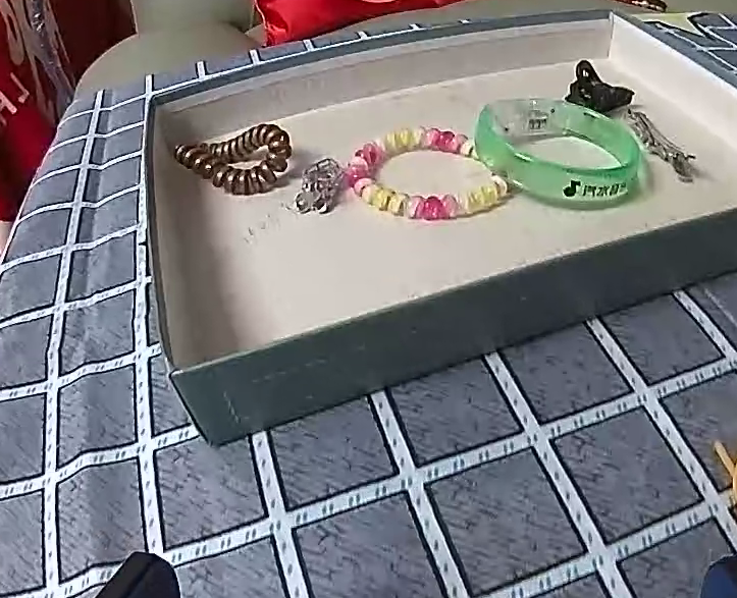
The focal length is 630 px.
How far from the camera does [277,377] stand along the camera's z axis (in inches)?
6.99

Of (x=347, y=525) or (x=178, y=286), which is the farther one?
(x=178, y=286)

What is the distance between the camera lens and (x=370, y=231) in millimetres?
253

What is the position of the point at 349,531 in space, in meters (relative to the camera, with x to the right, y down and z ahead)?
(-0.006, 0.063, 0.164)

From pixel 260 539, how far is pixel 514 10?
74.3 centimetres

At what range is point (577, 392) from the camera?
0.19m

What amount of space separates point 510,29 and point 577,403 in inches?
10.19

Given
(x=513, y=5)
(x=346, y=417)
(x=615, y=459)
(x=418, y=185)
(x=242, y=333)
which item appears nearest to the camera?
(x=615, y=459)

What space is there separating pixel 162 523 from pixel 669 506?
14.8cm

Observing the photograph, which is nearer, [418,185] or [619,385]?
[619,385]

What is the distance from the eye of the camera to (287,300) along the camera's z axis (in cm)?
23.0

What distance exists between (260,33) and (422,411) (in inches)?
33.27

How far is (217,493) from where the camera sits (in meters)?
0.18

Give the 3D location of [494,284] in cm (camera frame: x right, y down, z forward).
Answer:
(3.7, -0.4, 18.1)

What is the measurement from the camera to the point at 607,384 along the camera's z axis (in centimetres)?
18.9

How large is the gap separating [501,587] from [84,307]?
7.90 inches

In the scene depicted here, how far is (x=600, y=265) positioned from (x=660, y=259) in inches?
1.07

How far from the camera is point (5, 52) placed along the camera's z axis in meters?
0.69

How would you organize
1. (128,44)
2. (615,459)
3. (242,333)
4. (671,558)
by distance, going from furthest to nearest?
(128,44)
(242,333)
(615,459)
(671,558)

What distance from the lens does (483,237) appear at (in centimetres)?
24.3

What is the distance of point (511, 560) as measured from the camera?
0.15m

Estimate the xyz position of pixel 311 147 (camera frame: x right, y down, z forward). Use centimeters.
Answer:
(-3.0, -7.7, 31.3)

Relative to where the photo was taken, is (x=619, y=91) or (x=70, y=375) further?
(x=619, y=91)
